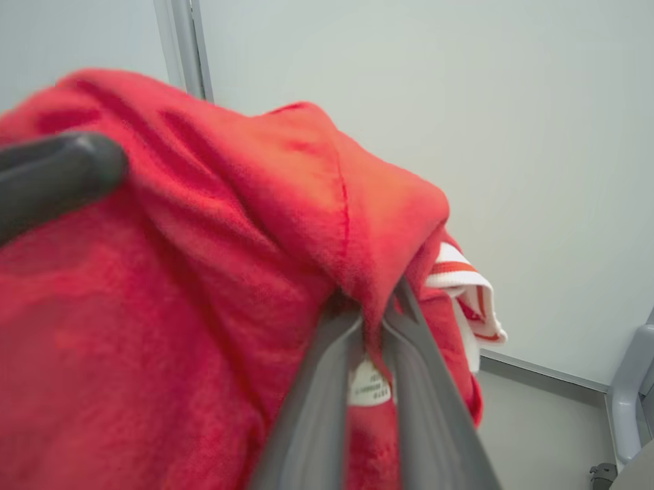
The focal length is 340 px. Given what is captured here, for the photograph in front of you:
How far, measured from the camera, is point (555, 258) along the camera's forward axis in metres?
0.54

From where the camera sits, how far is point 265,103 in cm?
73.4

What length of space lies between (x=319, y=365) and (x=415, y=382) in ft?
0.06

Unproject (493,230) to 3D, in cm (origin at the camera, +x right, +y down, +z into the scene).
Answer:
(30.4, -2.6, 58.2)

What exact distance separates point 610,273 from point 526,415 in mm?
320

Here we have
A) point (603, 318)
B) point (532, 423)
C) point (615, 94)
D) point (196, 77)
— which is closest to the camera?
point (615, 94)

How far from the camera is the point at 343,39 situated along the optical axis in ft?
1.95

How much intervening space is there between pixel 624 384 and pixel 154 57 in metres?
1.06

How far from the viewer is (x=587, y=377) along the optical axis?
587 millimetres

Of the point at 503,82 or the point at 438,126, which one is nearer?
the point at 503,82

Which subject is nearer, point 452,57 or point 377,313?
point 377,313

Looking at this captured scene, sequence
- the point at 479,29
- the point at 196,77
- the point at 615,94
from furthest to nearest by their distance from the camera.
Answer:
the point at 196,77 → the point at 479,29 → the point at 615,94

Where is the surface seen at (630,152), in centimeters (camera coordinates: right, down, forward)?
(44.2, -13.6, 43.5)

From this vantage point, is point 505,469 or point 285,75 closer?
point 505,469

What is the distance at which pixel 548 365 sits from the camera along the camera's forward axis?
62.1 centimetres

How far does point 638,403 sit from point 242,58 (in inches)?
40.05

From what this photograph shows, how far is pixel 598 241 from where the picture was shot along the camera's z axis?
0.50 metres

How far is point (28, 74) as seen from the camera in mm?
629

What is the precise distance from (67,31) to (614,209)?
3.026 ft

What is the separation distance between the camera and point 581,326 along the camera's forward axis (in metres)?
0.56

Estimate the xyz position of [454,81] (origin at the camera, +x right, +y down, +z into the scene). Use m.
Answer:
(0.208, -0.269, 0.526)

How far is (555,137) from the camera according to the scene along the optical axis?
1.571ft

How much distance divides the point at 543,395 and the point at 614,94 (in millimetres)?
579
